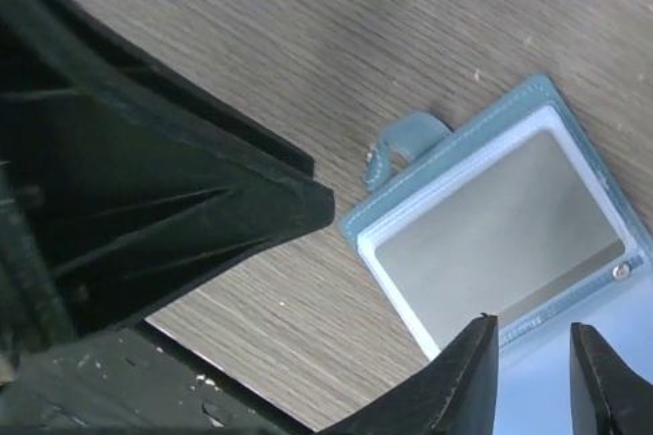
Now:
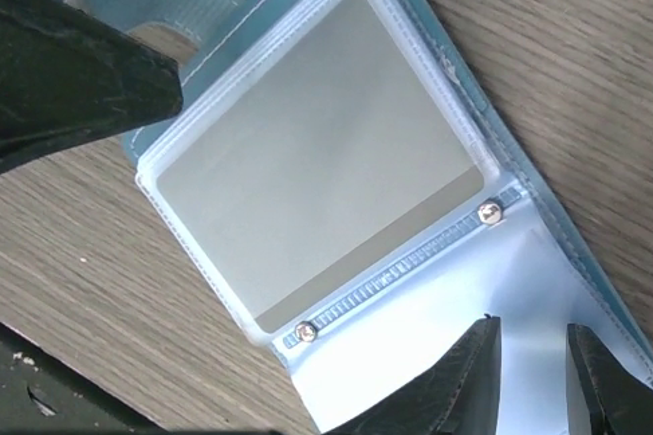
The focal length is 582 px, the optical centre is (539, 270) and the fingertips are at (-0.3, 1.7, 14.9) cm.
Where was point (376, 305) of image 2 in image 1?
[529, 338]
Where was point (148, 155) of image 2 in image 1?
[367, 231]
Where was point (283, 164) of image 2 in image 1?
[478, 238]
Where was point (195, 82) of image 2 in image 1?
[409, 183]
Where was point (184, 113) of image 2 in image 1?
[399, 204]
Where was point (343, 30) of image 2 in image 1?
[535, 153]
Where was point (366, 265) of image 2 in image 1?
[530, 309]
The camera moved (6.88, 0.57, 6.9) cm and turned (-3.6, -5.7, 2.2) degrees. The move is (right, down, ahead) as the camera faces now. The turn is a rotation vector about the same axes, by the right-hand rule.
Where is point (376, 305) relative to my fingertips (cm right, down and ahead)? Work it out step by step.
Same point in image 1: (529, 338)
Lens distortion: small
Without the rotation = (529, 338) rotated by (3.6, 5.7, -2.2) degrees = (589, 301)
Parallax in x = 589 - 376 = 213 px
Pixels from centre = 589 - 539 = 50 px
Depth = (focal length · move right - pixels from centre · move ahead) / parallax = (582 · 6.88 - 50 · 6.9) / 213 = (4004.16 - 345) / 213 = 3659.16 / 213 = 17.2 cm
Right of the camera = (x - centre x) · depth / focal length = (376 - 539) · 17.2 / 582 = -4.8 cm
Down from the camera = (y - centre y) · depth / focal length = (305 - 270) · 17.2 / 582 = 1.0 cm
From the fingertips = (right, down, depth) - fingertips = (-4.8, 1.0, 17.2) - (-0.3, 1.7, 14.9) = (-4.5, -0.7, 2.3) cm
Between the fingers? no
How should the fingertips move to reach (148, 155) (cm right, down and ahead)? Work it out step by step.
Same point in image 1: (367, 231)
Lens distortion: small
Without the rotation = (367, 231) rotated by (3.6, 5.7, -2.2) degrees = (426, 201)
Parallax in x = 426 - 148 = 278 px
Pixels from centre = 426 - 539 = -113 px
Depth = (focal length · move right - pixels from centre · move ahead) / parallax = (582 · 6.88 - (-113) · 6.9) / 278 = (4004.16 - (-779.7)) / 278 = 4783.86 / 278 = 17.2 cm
Right of the camera ≈ -11.7 cm
Down from the camera ≈ -3.5 cm
From the fingertips = (right, down, depth) - fingertips = (-11.7, -3.5, 17.2) - (-0.3, 1.7, 14.9) = (-11.4, -5.2, 2.3) cm
Between the fingers? no
